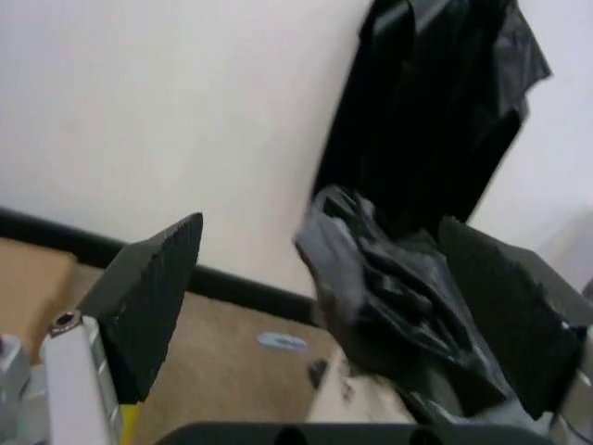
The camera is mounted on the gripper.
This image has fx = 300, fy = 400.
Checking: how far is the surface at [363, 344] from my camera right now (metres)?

0.26 m

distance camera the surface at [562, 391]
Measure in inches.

3 in

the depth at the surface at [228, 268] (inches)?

23 in

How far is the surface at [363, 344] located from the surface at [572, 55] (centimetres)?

59 cm

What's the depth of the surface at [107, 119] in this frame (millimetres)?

446 mm

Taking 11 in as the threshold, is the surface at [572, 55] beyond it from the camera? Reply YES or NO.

YES

